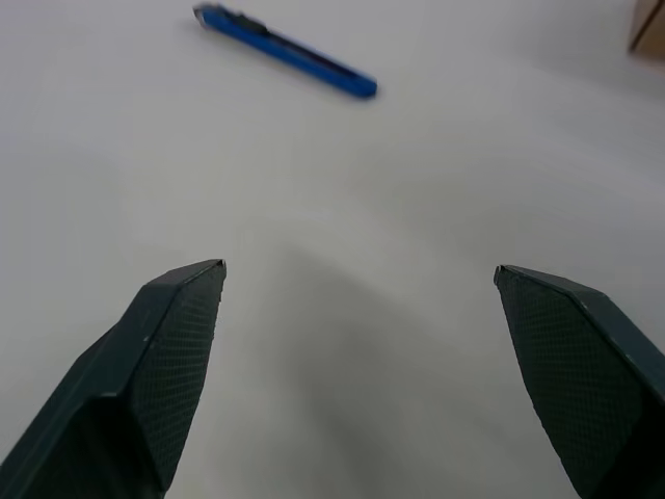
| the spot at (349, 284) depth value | 0.13 m. |
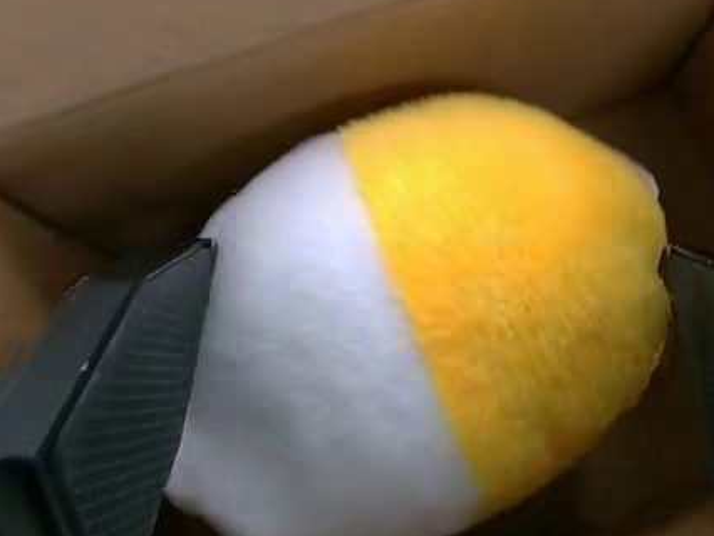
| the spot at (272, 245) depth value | 0.09 m. |
